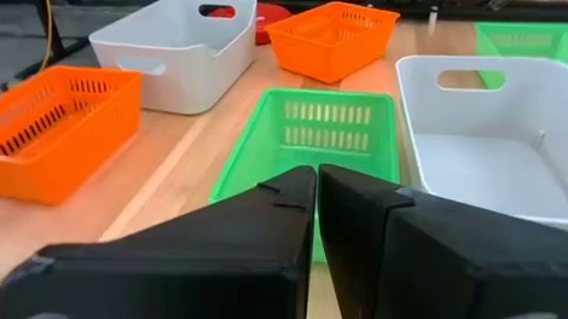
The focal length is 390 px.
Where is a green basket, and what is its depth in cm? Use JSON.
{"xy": [313, 127], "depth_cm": 36.9}
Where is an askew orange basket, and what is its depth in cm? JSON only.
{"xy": [28, 144], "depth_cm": 40.0}
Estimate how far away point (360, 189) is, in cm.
7.1
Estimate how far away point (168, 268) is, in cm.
3.6
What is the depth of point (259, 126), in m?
0.329
